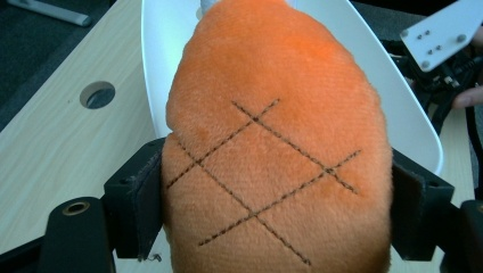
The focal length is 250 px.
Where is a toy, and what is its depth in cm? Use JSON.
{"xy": [272, 141], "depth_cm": 6.5}
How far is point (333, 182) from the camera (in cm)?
6.2
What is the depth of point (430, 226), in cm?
6.7
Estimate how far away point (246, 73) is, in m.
0.068
